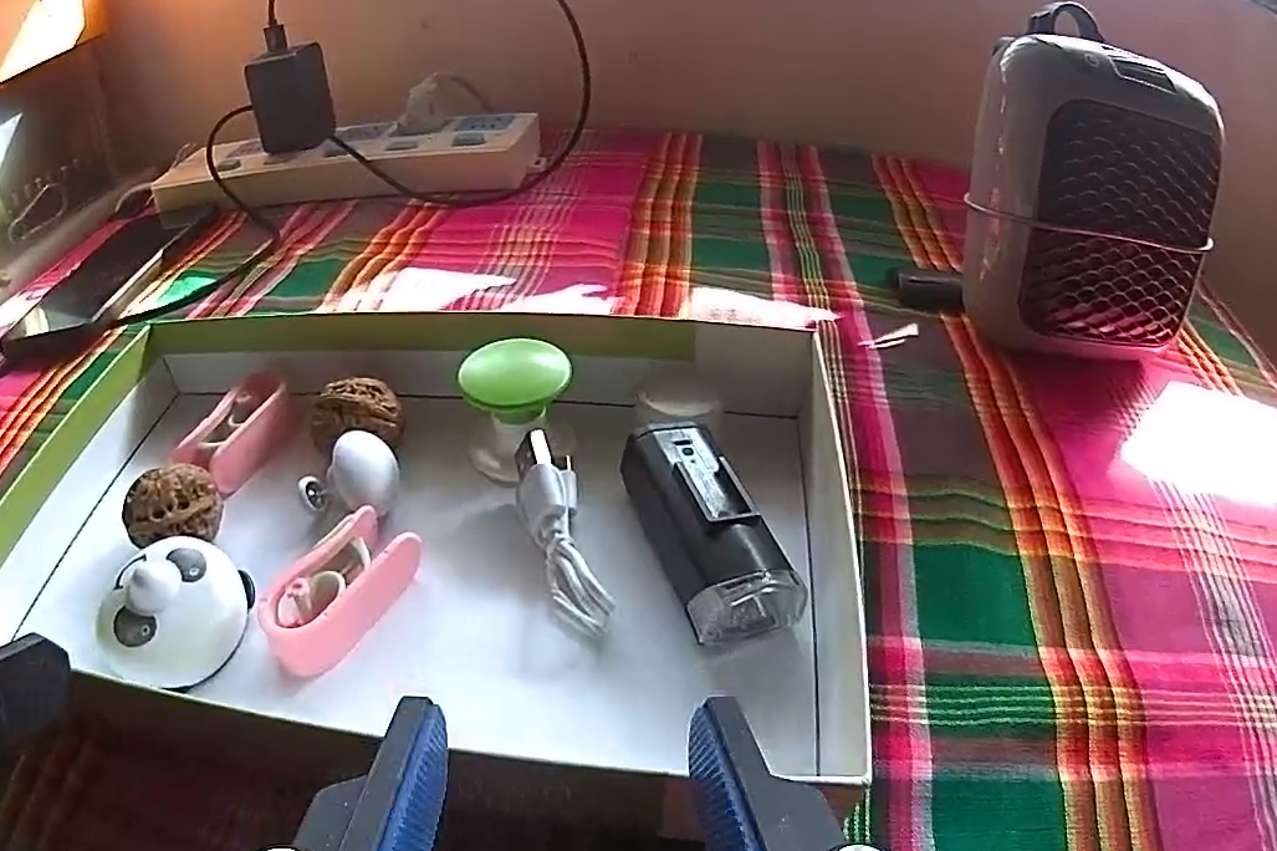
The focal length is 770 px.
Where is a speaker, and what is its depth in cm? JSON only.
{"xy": [1094, 144], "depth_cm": 20.0}
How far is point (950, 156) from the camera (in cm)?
43.0
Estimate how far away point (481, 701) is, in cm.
18.1
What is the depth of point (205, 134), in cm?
52.9
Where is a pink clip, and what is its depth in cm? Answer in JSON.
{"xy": [333, 594], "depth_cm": 19.7}
